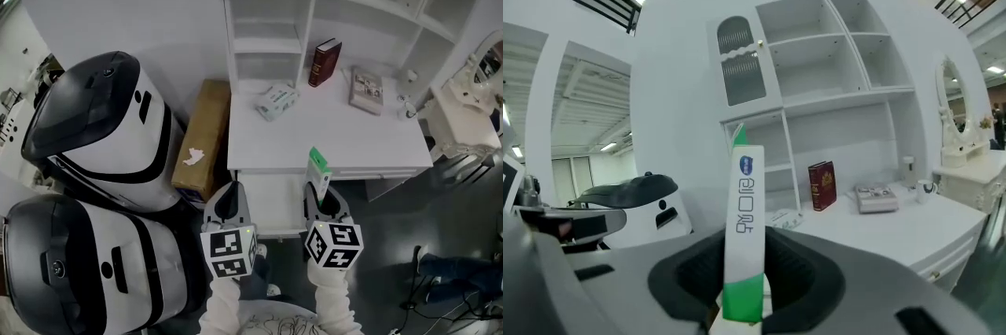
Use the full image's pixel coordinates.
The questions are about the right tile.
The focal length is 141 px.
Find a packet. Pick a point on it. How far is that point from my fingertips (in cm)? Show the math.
Where the fingertips would meet: at (739, 223), depth ~ 10.7 cm
Packet: at (746, 216), depth ~ 9.2 cm
Forward = object depth - fingertip depth = 9.2 - 10.7 = -1.5 cm
Right of the fingertips ~ 0.6 cm
Down from the fingertips ~ -1.2 cm
Total distance = sqrt(forward**2 + right**2 + down**2) = sqrt((-1.5)**2 + 0.6**2 + (-1.2)**2) = 2.0 cm
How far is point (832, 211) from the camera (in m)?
0.61
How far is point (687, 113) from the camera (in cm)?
102.3
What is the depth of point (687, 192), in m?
1.08
